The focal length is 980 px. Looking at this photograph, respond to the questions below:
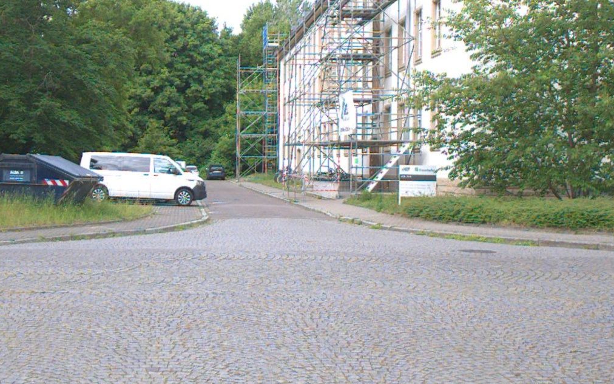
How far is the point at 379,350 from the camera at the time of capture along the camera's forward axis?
27.1 ft

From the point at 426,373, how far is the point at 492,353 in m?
1.12

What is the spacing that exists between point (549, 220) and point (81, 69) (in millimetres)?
34407

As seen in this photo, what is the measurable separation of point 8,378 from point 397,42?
3969 centimetres

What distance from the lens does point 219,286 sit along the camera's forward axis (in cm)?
1220

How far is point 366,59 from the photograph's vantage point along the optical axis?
4893 centimetres

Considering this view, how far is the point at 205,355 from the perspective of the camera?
25.8ft

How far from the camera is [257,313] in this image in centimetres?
999

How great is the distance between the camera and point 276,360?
7751 mm

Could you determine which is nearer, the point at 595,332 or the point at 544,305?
the point at 595,332

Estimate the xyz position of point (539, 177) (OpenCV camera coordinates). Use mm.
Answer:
(6434, -387, 28099)

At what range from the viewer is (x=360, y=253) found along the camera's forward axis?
16862 millimetres

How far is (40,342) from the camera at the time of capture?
27.0 ft

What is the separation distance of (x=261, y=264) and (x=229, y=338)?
6.16 meters

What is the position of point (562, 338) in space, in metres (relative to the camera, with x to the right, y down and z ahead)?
(2.30, 1.26, 9.19)

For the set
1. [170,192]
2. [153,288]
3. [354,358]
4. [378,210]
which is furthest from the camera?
[170,192]

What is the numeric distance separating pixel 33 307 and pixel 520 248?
39.6 ft

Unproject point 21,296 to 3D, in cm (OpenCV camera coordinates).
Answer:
(-325, 113, 1095)

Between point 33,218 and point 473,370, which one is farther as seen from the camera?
point 33,218

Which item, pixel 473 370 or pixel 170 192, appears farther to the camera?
pixel 170 192

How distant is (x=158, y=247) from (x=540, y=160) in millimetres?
13225

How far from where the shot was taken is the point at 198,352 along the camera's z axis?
7950 mm

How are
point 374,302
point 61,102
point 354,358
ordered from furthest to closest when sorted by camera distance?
point 61,102
point 374,302
point 354,358
